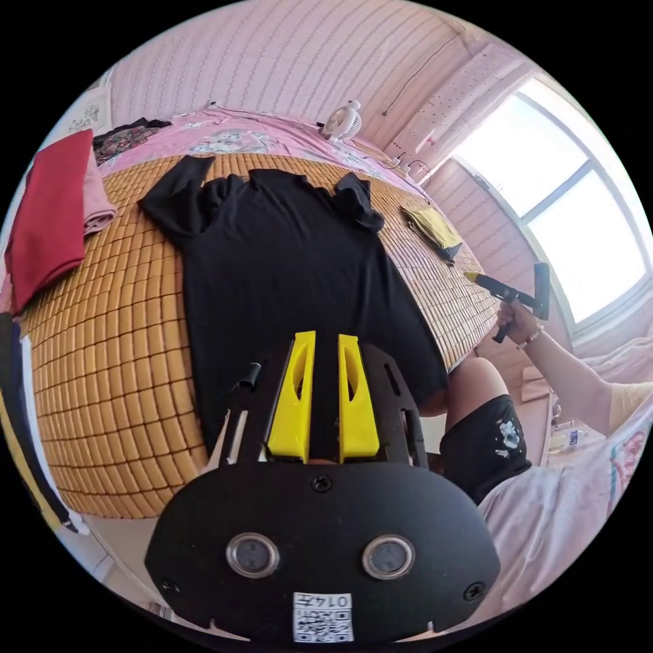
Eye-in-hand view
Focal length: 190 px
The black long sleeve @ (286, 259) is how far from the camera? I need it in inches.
13.4 inches.
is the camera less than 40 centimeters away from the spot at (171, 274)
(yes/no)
Yes.
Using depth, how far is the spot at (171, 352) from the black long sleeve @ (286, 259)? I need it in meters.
0.250 meters.
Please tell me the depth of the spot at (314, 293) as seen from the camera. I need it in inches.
13.3 inches.
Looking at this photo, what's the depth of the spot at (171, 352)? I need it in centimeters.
20.6 centimeters.
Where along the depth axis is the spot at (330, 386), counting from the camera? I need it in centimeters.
28.6 centimeters.
